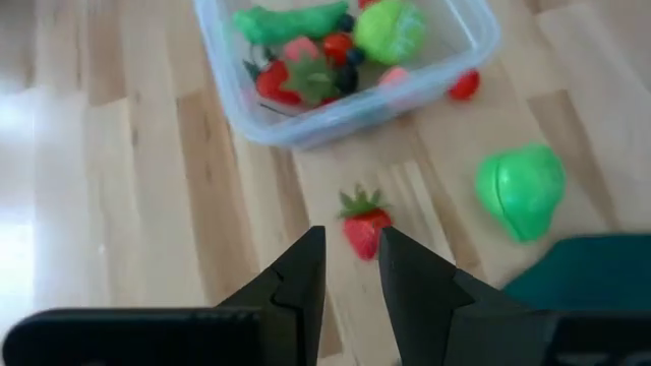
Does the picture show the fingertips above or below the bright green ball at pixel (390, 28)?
below

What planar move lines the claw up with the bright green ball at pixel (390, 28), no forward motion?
right: 3.3 centimeters, up: 8.1 centimeters

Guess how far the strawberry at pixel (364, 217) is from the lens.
around 21.5 centimeters

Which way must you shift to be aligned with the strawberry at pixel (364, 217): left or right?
right

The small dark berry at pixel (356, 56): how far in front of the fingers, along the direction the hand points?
around 16.4 centimeters

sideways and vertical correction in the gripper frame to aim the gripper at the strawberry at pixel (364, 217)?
right: 1.3 centimeters, down: 3.7 centimeters

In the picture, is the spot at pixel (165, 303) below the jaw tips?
yes

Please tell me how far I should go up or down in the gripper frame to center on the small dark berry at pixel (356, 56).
up: 6.3 centimeters

